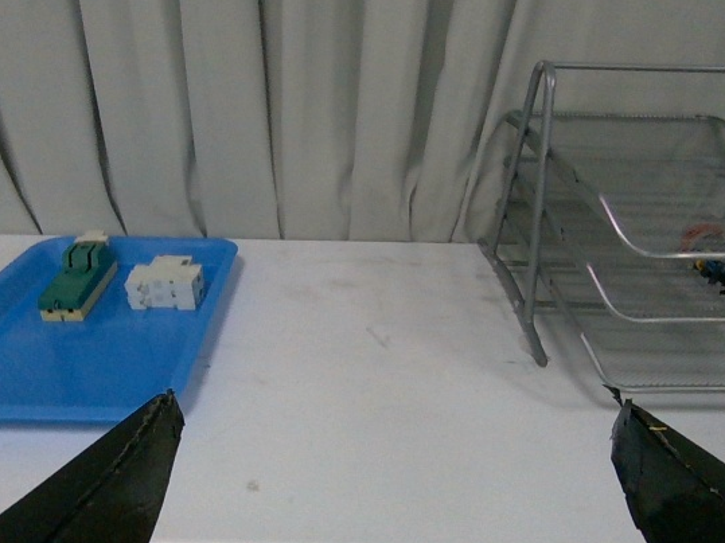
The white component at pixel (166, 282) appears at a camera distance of 57.3 centimeters.
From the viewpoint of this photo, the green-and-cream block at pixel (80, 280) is 57.9 centimeters away.
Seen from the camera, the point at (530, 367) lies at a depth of 53.3 centimeters.
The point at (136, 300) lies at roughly 58.1 centimeters from the camera.
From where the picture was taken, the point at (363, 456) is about 42.6 centimeters away.
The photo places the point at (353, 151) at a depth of 68.5 centimeters.
